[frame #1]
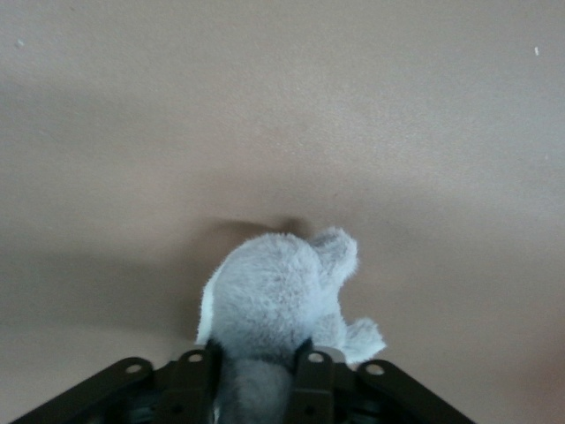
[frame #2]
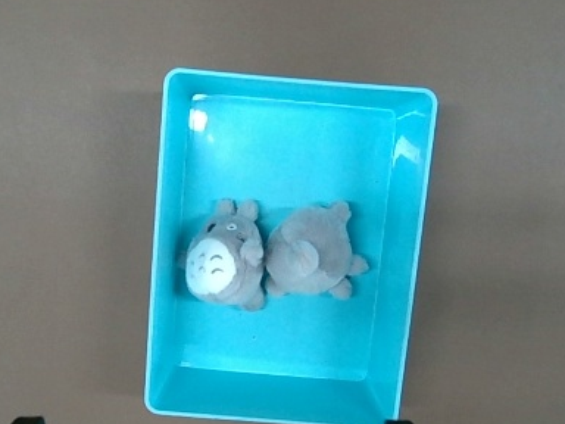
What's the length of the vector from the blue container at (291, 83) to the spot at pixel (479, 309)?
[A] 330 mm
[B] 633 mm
A
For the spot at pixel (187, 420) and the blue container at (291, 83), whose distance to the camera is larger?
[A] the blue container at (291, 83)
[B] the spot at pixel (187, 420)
B
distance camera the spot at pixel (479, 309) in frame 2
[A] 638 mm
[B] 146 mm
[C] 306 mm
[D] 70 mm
A
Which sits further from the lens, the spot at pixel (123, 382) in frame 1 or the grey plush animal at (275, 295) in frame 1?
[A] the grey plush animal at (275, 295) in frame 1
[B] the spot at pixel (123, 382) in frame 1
A
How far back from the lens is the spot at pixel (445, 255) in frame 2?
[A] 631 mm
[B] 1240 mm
A
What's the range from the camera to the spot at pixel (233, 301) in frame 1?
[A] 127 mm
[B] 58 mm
A
